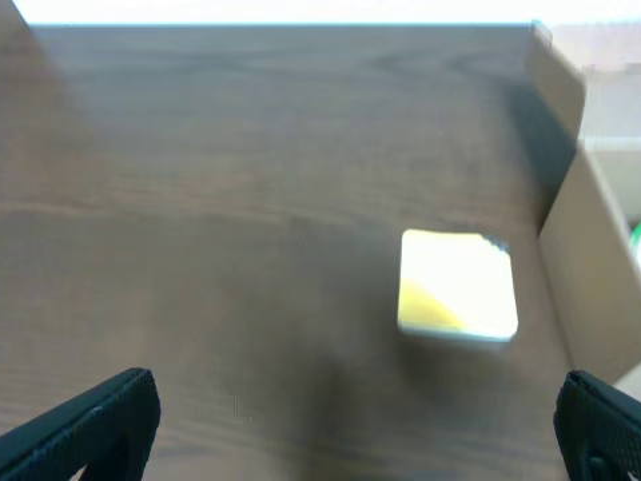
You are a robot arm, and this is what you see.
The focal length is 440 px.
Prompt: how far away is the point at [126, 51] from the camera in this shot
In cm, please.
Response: about 57.2 cm

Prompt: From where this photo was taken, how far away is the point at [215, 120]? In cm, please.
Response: about 46.6 cm

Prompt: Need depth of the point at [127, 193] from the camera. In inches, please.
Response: about 16.2 in

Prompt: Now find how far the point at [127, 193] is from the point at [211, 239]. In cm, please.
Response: about 10.7 cm

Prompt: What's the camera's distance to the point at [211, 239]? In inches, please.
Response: about 14.4 in

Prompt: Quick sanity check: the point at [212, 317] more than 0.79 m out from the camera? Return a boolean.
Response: false

